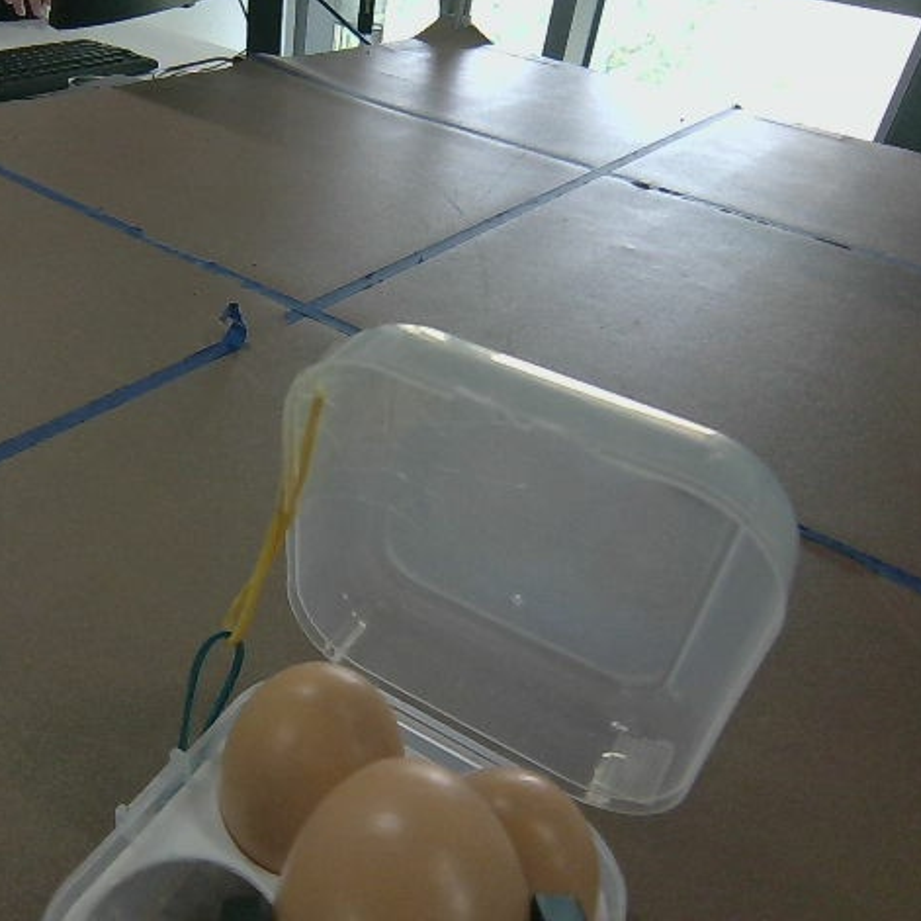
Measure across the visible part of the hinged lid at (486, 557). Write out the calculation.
True size: about 10.0 cm
Endpoints: (282, 483), (764, 658)
Apparent size = sqrt((764 - 282)^2 + (658 - 483)^2) = 513 px
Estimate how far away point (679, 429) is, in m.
0.15
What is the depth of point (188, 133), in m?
0.75
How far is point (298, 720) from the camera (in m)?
0.18
